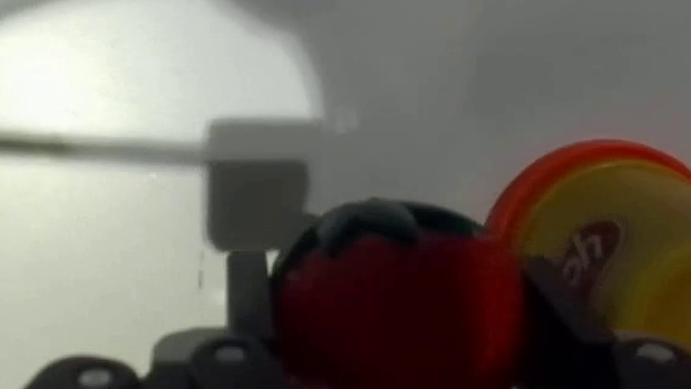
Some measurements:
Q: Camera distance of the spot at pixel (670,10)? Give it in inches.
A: 8.1in
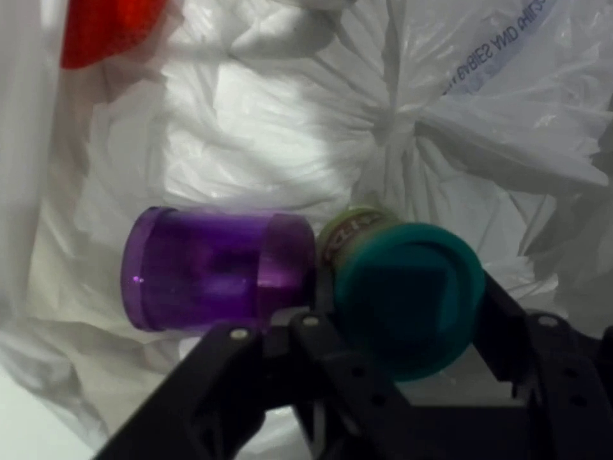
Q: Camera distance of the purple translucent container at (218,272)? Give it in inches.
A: 5.7in
